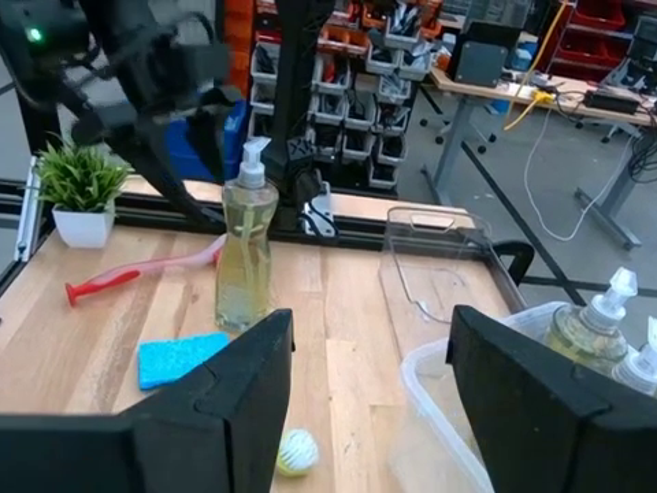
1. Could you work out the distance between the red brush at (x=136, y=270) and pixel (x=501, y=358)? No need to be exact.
612 millimetres.
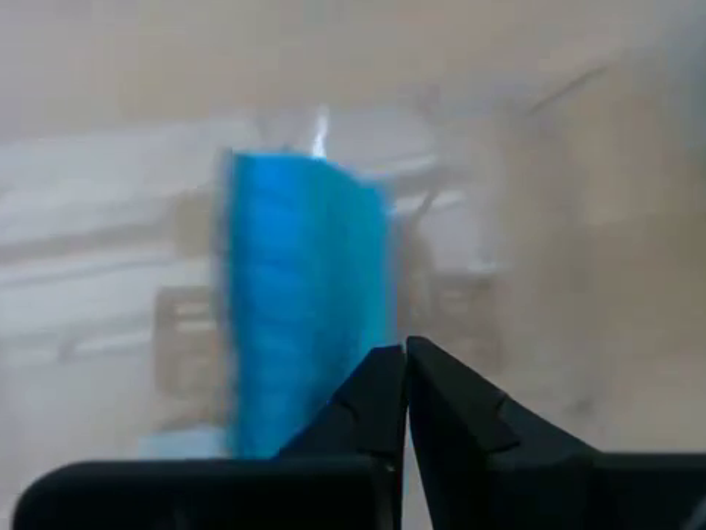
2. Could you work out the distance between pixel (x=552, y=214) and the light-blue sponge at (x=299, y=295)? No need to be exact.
80 millimetres.
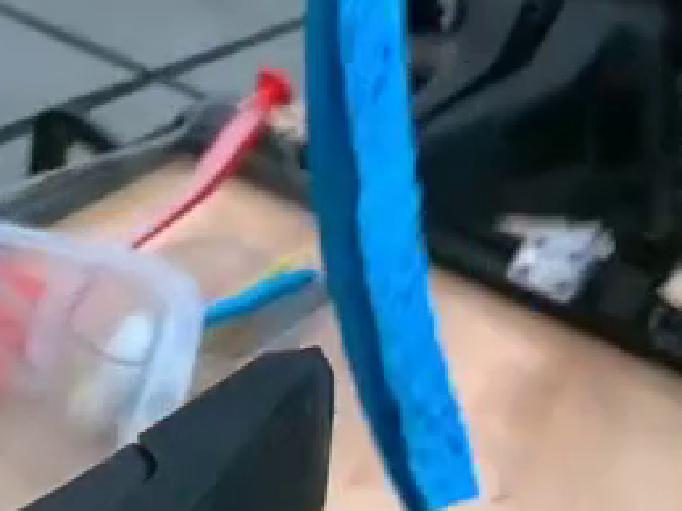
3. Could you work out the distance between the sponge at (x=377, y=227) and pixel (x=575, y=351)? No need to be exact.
485 millimetres.
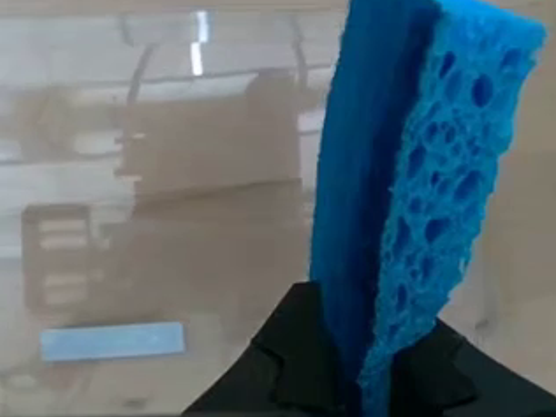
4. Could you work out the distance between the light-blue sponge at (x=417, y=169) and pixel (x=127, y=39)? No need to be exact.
110 millimetres.
